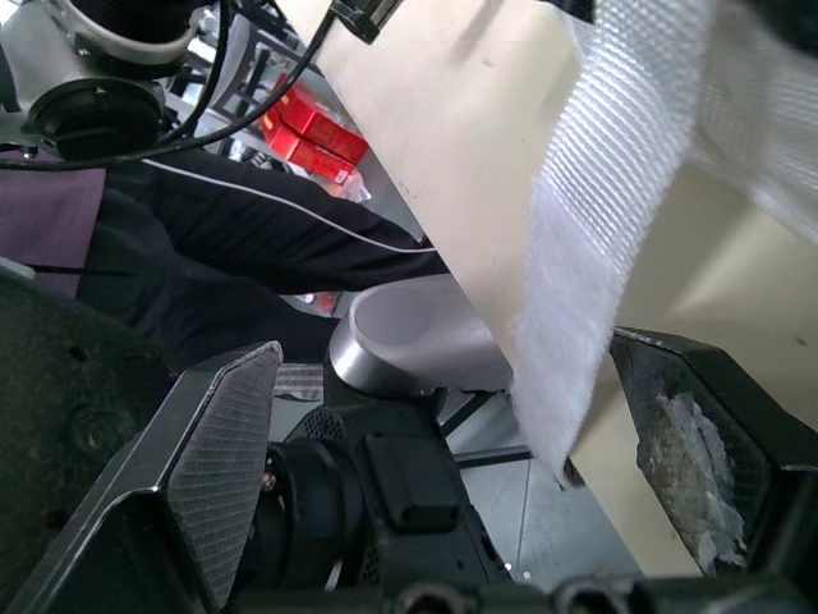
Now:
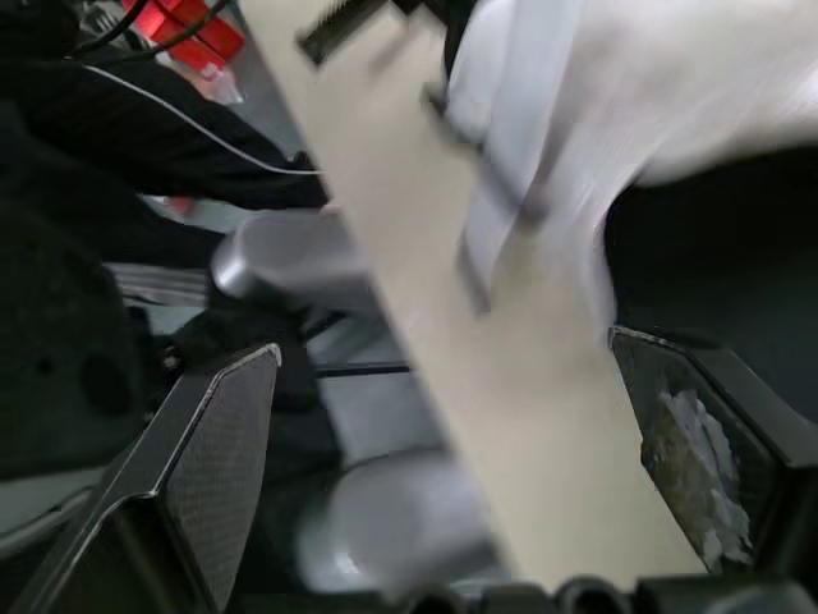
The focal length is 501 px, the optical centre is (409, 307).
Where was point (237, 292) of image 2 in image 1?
[359, 379]
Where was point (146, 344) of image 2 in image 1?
hidden
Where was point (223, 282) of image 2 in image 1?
[340, 368]
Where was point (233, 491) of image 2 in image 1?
on the gripper
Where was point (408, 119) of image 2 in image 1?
[514, 96]
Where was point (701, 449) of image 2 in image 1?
on the gripper
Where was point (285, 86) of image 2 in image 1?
[365, 119]
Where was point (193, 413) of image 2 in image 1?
on the gripper
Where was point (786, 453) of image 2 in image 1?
on the gripper
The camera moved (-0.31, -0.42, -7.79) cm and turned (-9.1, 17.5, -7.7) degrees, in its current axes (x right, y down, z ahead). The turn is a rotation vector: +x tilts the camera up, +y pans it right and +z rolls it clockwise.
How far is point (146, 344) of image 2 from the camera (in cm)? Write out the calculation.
In image 1: hidden, so can't triangulate
Depth by eye ≈ 26.9 cm
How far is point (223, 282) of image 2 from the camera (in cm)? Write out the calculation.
In image 1: (340, 368)
Lens distortion: small
Without the rotation = (340, 368) rotated by (9.1, -17.5, 7.7) degrees = (170, 268)
Shift in x = 170 - 223 = -53 px
Pixels from centre = 170 - 409 = -239 px
Depth = (focal length × move right - pixels from centre × move ahead) / shift = (501 × (-0.31) - (-239) × (-7.79)) / (-53) = (-155.31 - 1861.81) / (-53) = -2017.12 / (-53) = 38.1 cm
